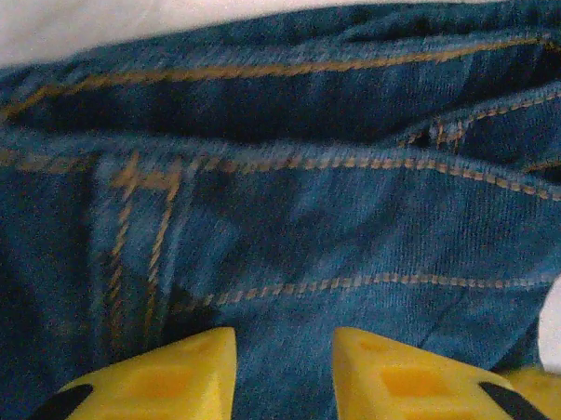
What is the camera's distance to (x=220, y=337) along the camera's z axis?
0.082 metres

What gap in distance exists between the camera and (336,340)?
0.282 feet

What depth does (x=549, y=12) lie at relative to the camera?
0.120 m

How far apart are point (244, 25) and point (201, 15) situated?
0.43 inches

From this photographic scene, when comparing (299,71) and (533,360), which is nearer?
(299,71)

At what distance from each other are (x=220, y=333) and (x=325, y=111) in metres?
0.061

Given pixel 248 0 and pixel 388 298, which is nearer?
pixel 248 0

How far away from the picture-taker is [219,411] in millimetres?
70

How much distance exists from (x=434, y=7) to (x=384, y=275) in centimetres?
8.0

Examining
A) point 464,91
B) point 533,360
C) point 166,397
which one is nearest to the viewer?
point 166,397

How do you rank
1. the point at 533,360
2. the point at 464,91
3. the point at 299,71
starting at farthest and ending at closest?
1. the point at 533,360
2. the point at 464,91
3. the point at 299,71

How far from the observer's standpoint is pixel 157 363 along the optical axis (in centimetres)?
7.1

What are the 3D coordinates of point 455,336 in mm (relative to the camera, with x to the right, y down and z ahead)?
(68, 49, 141)

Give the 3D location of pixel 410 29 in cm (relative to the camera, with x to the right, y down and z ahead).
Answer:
(3.7, -5.2, 10.3)

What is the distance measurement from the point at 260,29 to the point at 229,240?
5.3cm

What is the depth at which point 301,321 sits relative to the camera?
0.105 m

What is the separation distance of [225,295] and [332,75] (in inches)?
2.42

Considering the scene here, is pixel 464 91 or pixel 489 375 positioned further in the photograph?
pixel 464 91

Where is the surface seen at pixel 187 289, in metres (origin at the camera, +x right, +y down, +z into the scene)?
(-0.022, 0.019, 0.087)

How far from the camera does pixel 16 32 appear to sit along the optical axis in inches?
3.01

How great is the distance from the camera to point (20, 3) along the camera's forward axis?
0.075 metres

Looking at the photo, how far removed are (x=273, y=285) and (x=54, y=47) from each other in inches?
2.94

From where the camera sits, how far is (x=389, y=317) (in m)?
0.121
